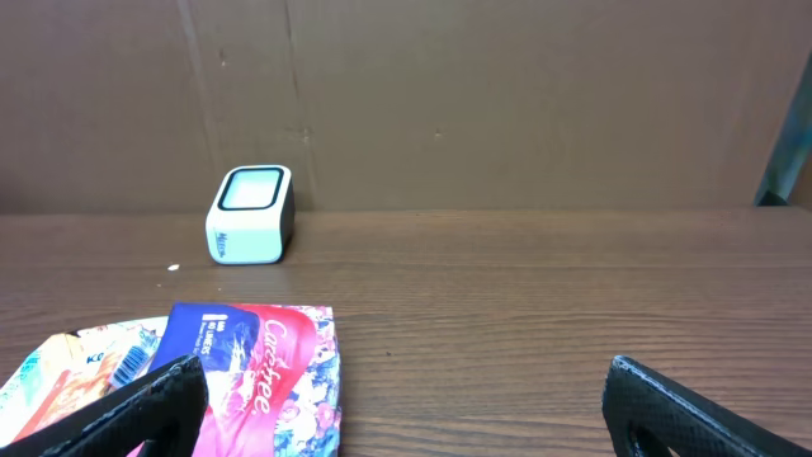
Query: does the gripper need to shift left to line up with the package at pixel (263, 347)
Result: Yep.
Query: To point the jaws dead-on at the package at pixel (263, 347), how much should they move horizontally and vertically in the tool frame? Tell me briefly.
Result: Go 3.7in left and 4.5in down.
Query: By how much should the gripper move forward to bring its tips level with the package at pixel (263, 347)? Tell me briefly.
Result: Roughly 5.6in ahead of the tips.
